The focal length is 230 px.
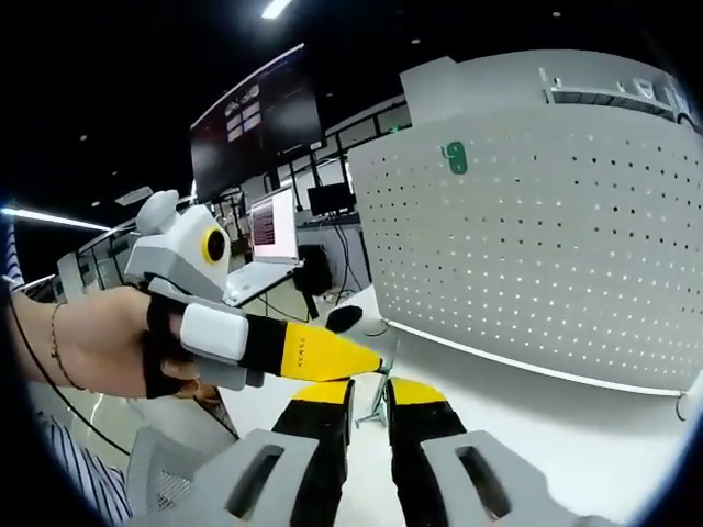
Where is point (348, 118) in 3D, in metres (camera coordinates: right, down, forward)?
(-0.297, -2.838, 3.683)

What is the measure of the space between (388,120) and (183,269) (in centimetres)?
408.8

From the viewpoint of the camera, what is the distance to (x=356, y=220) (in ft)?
7.944

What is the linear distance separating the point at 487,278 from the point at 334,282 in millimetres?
2413

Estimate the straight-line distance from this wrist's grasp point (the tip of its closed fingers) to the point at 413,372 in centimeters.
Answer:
26.4

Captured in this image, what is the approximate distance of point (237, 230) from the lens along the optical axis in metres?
4.035

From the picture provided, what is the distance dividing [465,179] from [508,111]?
0.367 ft

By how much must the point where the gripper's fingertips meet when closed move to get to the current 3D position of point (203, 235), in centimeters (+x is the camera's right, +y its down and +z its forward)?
(-12.1, -7.8, 0.3)

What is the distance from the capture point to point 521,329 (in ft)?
0.901

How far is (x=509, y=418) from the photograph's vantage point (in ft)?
0.704

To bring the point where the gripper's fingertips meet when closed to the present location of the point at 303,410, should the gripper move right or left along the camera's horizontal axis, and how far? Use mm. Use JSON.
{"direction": "left", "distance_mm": 35}

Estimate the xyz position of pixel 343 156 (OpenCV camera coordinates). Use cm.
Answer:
(-44.1, -234.0, 440.1)

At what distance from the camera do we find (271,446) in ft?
0.171

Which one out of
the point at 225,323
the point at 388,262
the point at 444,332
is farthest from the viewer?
the point at 388,262

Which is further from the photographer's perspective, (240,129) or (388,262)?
(240,129)

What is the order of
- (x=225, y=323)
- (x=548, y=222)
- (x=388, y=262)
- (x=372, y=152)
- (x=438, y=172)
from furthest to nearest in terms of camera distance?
(x=388, y=262) → (x=372, y=152) → (x=438, y=172) → (x=548, y=222) → (x=225, y=323)

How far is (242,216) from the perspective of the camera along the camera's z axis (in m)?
3.593

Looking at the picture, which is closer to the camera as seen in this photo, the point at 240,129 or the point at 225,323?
the point at 225,323

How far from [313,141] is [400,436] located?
588mm

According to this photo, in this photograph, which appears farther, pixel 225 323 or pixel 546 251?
pixel 546 251

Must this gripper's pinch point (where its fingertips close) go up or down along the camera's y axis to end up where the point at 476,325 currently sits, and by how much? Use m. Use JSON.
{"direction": "down", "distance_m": 0.035}

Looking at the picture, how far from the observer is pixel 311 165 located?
471.8 centimetres

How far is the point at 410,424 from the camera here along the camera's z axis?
0.222 ft

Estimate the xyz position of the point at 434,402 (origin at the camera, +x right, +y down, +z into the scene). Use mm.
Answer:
(28, 54, 79)

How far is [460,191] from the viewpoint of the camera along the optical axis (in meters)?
0.278

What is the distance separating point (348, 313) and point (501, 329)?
1.150 ft

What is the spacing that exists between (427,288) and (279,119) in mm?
563
